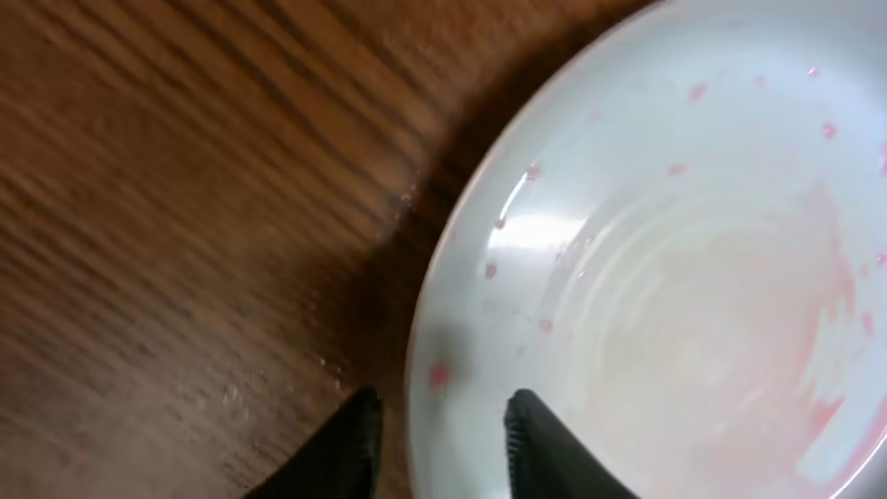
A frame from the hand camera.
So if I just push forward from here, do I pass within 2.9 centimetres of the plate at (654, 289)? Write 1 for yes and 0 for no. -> 0
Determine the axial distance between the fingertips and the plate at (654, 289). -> About 34 millimetres
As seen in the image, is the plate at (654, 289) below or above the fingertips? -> Above
